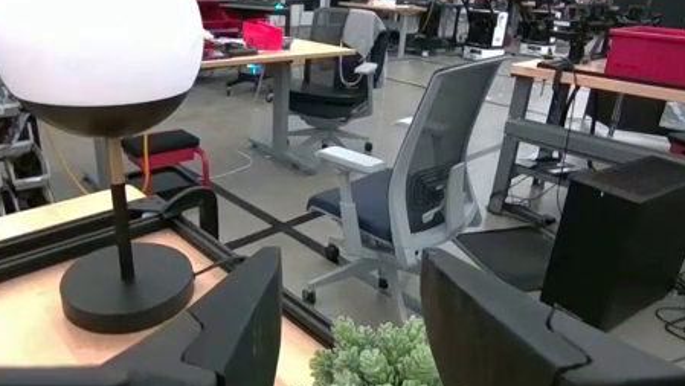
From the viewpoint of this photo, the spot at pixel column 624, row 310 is 197.3 centimeters away.
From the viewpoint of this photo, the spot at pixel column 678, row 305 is 216.8 centimeters away.
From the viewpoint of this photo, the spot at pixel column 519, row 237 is 250.8 centimeters away.
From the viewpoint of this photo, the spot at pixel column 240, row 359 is 6.5 centimeters away.
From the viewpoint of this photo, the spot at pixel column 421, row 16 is 550.5 centimeters away.
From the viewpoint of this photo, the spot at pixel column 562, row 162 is 268.5 centimeters away.
